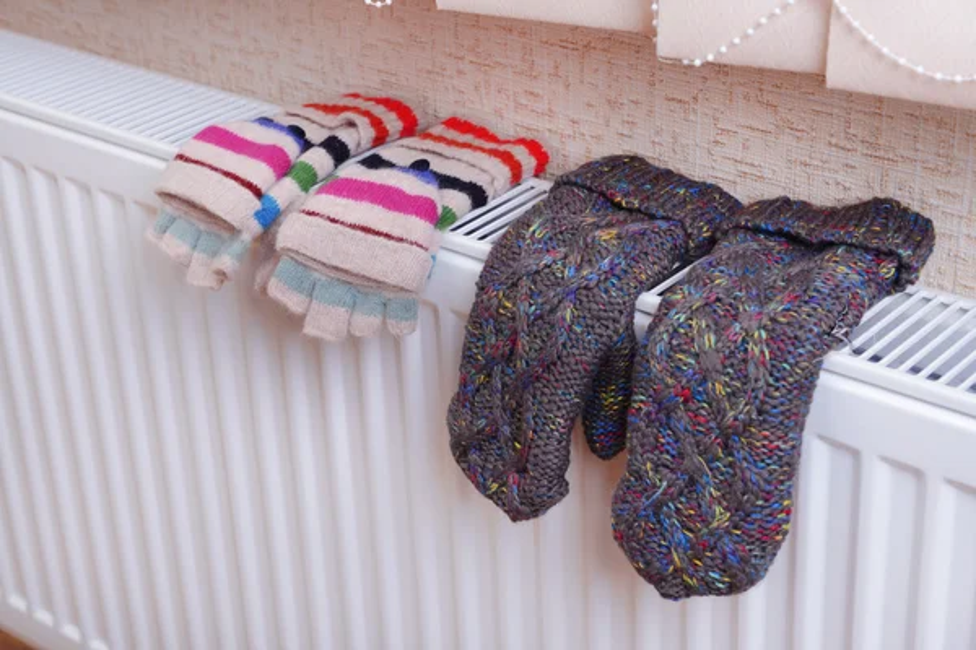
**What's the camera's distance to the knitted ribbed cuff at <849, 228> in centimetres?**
108 cm

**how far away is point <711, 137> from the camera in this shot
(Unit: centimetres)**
118 cm

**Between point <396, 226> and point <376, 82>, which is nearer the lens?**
point <396, 226>

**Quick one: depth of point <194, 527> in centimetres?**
145 cm

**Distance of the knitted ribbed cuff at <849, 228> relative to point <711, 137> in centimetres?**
13 cm

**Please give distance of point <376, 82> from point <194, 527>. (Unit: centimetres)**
35 cm

